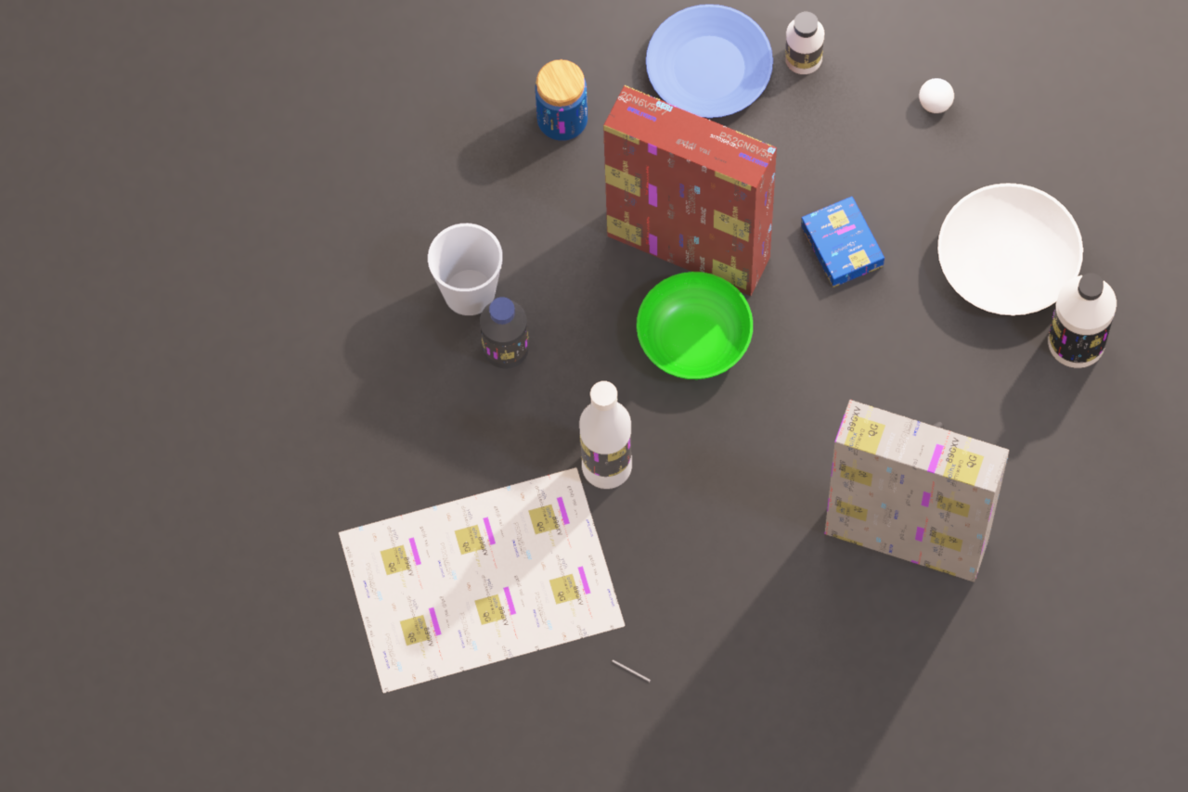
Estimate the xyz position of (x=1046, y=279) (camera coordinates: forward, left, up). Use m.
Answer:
(4.626, -0.556, 0.143)

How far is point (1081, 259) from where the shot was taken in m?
4.60

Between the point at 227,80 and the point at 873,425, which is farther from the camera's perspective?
the point at 227,80

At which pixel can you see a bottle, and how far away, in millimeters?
[605, 439], 4403 millimeters

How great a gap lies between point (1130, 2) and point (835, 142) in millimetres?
426

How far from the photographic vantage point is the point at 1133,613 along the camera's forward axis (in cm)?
446.9

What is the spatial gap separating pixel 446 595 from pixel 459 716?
0.15 metres

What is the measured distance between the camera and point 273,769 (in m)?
4.42

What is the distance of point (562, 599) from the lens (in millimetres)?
4489

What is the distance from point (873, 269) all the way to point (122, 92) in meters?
0.97

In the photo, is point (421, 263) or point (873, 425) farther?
point (421, 263)

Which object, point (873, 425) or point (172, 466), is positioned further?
point (172, 466)

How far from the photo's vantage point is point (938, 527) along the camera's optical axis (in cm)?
436.3

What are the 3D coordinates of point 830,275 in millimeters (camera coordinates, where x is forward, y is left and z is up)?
(4622, -290, 148)

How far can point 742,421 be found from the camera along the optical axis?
4.57 metres

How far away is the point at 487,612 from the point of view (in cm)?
448.4

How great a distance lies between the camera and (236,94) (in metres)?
4.75

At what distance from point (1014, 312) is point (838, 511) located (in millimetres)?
357
